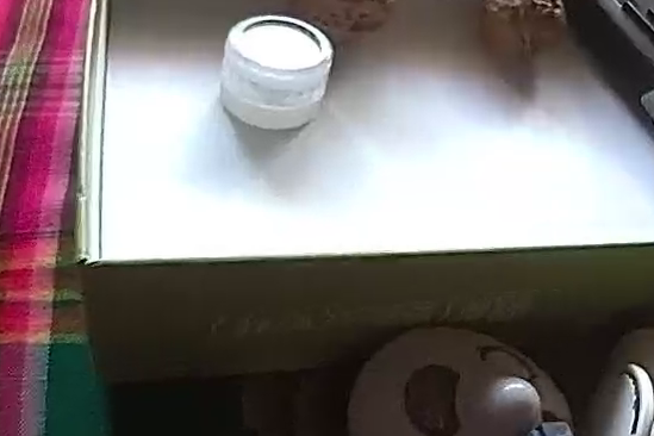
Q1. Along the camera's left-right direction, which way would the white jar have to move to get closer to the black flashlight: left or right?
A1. right

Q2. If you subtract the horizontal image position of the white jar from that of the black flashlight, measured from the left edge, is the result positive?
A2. yes

